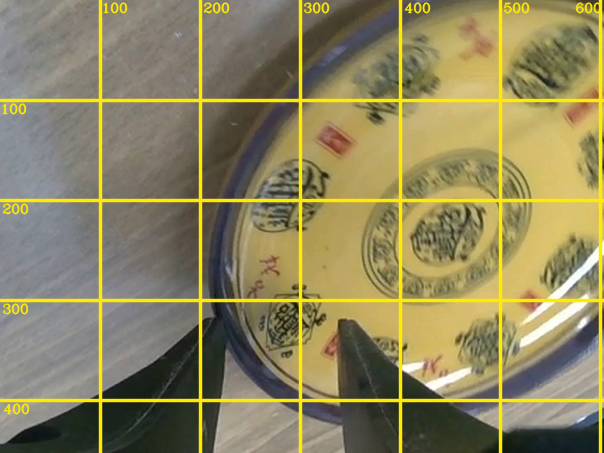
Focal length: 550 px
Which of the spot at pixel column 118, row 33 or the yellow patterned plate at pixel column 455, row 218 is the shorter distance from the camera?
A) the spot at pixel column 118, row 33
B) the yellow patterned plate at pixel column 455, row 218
A) the spot at pixel column 118, row 33
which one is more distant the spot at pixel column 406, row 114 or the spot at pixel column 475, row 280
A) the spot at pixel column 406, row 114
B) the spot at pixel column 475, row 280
B) the spot at pixel column 475, row 280
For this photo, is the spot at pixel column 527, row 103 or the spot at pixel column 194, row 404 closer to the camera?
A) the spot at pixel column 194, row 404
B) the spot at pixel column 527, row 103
A) the spot at pixel column 194, row 404
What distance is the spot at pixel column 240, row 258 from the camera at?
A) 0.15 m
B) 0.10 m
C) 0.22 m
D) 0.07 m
A) 0.15 m
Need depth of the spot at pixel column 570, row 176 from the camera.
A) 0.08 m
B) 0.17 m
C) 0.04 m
B) 0.17 m
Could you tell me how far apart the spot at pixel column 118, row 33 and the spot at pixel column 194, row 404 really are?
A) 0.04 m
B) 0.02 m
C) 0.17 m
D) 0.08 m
D) 0.08 m
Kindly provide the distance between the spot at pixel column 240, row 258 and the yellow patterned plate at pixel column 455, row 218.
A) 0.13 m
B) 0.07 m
B) 0.07 m
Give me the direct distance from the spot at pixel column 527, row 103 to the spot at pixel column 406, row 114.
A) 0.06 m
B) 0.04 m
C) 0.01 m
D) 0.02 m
B) 0.04 m
